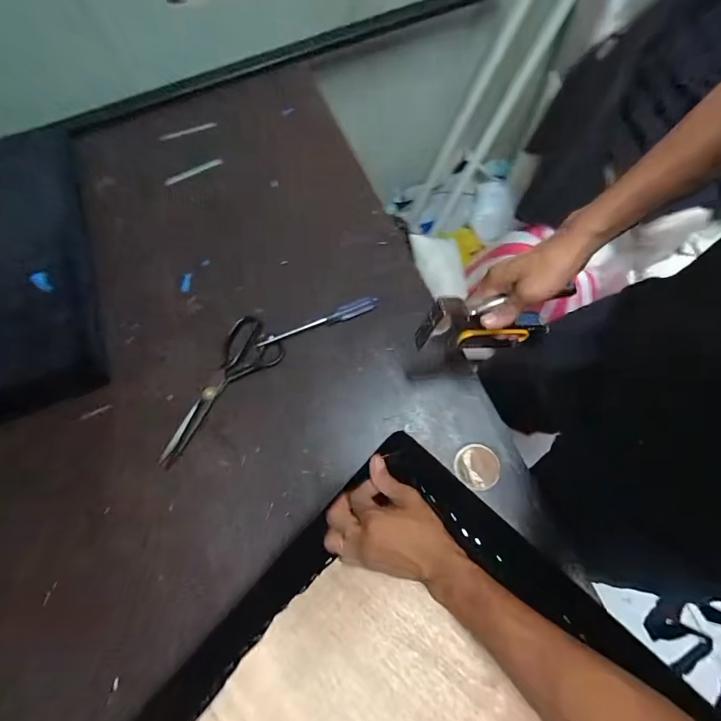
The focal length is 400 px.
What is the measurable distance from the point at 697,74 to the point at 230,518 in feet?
3.975

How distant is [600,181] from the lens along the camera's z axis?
92.3cm

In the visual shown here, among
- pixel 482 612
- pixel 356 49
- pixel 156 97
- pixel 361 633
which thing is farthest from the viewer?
pixel 356 49

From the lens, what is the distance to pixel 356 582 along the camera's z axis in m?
0.468

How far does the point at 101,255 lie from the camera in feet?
2.178

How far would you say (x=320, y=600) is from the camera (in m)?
0.463

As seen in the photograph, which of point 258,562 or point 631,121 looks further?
point 631,121

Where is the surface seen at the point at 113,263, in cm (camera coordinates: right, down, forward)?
(-41.3, -16.2, 67.4)

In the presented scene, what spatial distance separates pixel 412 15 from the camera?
2.757 ft

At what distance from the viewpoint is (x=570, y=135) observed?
934 mm

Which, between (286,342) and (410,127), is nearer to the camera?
(286,342)

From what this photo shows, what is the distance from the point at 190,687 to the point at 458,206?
146.1 cm

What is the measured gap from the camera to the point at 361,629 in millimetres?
449

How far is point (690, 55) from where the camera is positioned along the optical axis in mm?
835

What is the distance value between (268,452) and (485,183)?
1.284m

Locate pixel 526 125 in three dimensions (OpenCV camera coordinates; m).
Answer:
(0.519, -0.735, 1.260)

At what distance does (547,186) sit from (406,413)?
2.400 feet

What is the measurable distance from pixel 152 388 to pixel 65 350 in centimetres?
14.7

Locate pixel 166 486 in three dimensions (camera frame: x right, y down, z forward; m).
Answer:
(-0.279, 0.182, 0.581)

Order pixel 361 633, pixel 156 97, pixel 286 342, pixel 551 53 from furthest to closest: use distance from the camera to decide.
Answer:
pixel 551 53
pixel 156 97
pixel 286 342
pixel 361 633

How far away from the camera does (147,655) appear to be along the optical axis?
500 mm

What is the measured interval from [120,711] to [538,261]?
2.270ft

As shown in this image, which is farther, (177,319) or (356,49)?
(356,49)
